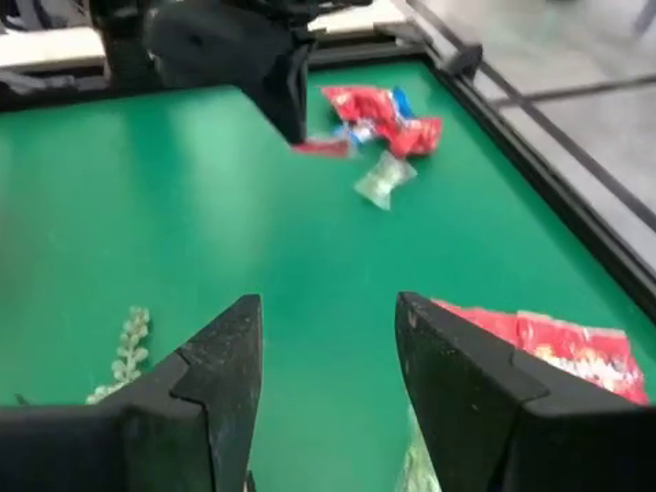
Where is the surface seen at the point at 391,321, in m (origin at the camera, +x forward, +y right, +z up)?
(0.340, 0.047, -0.057)

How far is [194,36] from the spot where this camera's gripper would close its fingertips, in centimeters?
17.6

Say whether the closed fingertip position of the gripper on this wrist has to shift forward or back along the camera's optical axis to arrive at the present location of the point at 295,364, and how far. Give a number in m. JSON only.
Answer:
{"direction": "forward", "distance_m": 0.201}

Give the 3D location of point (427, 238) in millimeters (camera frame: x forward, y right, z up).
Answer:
(397, 85, 7)

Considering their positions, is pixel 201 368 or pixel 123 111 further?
pixel 123 111

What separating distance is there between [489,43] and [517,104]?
590 millimetres

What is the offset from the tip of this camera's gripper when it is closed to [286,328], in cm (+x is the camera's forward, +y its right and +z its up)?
(21.7, -3.1, -4.3)

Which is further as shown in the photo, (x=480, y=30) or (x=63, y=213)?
(x=480, y=30)

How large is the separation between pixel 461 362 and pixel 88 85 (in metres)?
0.528

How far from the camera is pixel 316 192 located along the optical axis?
41.9 cm

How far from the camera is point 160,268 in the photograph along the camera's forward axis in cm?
34.7

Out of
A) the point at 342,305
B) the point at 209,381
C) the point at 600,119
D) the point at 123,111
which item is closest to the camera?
the point at 209,381

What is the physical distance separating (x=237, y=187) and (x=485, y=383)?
1.213 ft

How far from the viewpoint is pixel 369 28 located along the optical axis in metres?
0.601

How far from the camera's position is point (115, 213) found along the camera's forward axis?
0.379m

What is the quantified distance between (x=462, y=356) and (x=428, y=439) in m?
0.025

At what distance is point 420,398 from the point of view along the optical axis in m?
0.092

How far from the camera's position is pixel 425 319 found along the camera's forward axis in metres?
0.090

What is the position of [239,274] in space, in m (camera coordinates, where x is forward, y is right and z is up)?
(0.353, -0.071, -0.022)

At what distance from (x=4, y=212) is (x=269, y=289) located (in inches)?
9.86

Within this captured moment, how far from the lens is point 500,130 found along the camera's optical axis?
486 mm

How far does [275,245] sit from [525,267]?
210 mm

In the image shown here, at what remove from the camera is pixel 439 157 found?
469mm

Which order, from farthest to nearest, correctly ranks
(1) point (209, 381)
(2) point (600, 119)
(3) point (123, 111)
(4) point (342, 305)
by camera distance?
1. (2) point (600, 119)
2. (3) point (123, 111)
3. (4) point (342, 305)
4. (1) point (209, 381)

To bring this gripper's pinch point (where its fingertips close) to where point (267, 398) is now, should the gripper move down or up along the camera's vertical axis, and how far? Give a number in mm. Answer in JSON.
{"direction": "down", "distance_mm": 83}

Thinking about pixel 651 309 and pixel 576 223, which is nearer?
pixel 651 309

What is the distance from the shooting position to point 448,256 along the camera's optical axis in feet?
1.270
